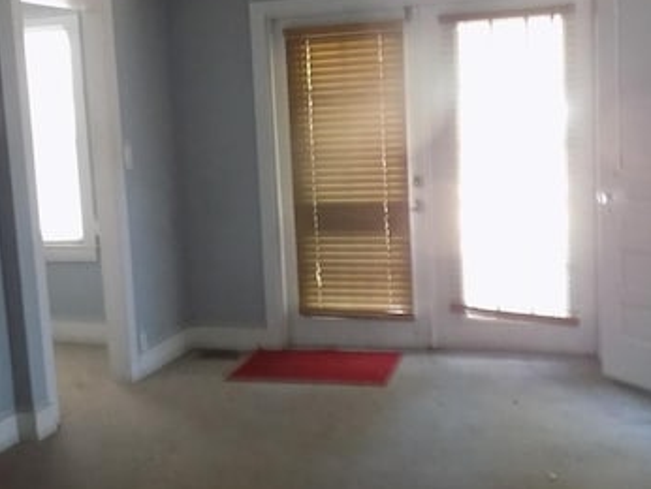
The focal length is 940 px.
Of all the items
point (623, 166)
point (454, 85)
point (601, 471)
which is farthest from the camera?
point (454, 85)

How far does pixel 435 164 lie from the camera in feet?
17.7

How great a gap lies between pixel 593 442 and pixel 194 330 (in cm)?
266

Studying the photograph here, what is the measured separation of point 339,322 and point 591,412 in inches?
68.4

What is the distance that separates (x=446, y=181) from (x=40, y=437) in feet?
8.60

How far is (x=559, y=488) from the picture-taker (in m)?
3.54

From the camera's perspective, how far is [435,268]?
5.50 metres

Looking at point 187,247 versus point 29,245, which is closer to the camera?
point 29,245

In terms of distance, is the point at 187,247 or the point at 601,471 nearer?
the point at 601,471

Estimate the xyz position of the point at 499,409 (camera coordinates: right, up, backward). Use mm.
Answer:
(792, -757, -4454)

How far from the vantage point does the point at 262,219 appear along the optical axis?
562cm

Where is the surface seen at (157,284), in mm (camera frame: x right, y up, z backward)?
(-983, -236, -5437)

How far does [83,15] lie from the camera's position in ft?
16.0

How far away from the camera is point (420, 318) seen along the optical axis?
5.55 m

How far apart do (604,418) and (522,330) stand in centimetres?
115

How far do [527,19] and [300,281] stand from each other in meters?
1.95

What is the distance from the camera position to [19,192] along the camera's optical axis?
4.03 metres

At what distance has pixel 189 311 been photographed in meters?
5.81

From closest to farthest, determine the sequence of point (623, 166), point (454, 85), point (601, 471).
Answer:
1. point (601, 471)
2. point (623, 166)
3. point (454, 85)

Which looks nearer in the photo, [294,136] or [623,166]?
[623,166]

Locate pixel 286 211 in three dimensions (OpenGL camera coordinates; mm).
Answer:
(-234, 197, -5653)

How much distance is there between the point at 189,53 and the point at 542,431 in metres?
2.97

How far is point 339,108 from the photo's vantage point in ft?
18.0
